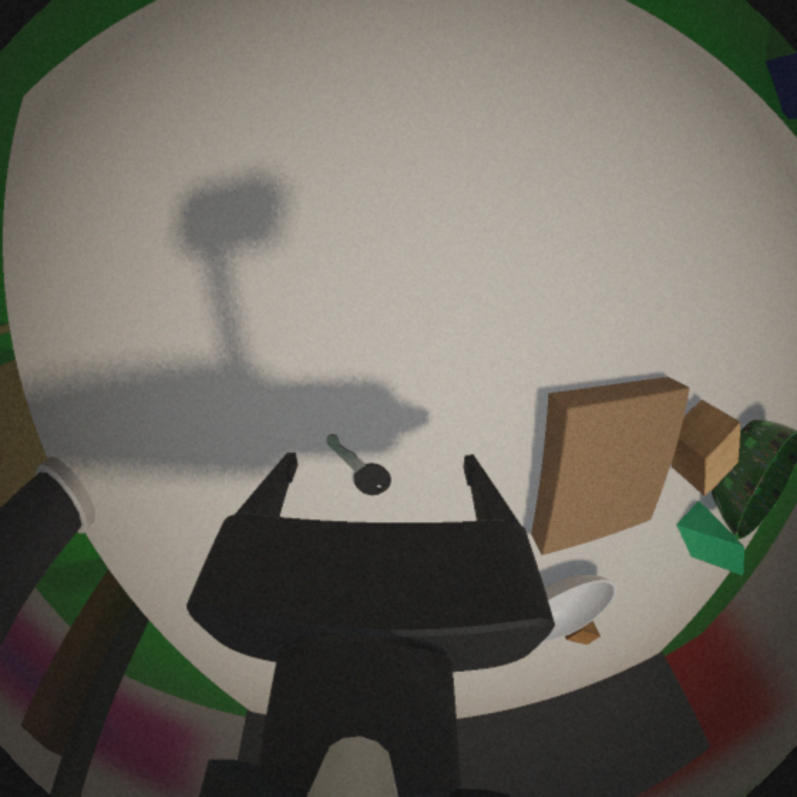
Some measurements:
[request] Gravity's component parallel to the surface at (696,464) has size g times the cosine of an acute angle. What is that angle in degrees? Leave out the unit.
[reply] 0
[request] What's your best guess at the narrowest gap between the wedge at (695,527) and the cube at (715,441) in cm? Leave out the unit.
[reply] 10.2
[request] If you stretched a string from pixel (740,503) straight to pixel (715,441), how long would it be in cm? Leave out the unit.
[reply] 13.4
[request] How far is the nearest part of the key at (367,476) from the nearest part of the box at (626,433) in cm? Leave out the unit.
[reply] 10.9
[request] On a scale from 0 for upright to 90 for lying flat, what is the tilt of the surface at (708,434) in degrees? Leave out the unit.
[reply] 0
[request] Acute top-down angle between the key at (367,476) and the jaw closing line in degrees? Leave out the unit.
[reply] 61
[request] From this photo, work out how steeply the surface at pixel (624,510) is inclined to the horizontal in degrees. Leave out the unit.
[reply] 0
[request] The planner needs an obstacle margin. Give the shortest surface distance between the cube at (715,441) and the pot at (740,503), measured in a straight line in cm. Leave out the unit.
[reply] 6.0
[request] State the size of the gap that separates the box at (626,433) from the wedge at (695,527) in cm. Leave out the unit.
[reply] 11.5
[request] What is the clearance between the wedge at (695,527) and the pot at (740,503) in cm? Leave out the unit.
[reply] 0.7
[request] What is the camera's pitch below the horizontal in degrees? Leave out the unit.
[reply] 68
